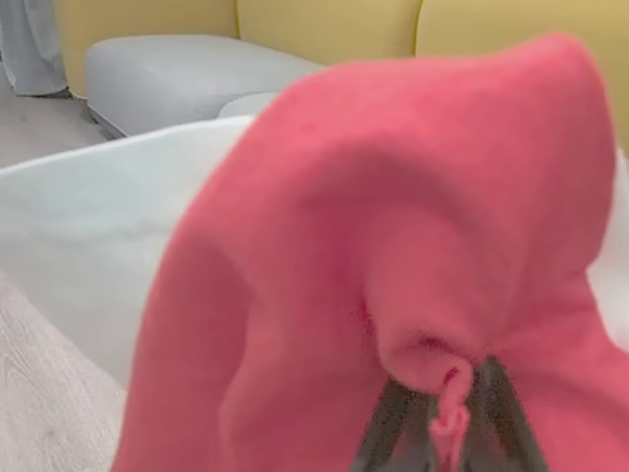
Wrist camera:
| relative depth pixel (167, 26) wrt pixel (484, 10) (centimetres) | 113 |
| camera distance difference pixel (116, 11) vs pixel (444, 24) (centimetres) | 92 |
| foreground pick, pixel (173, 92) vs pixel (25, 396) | pixel (25, 396) |
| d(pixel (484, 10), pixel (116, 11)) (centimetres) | 158 |
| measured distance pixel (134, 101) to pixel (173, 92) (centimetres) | 31 |
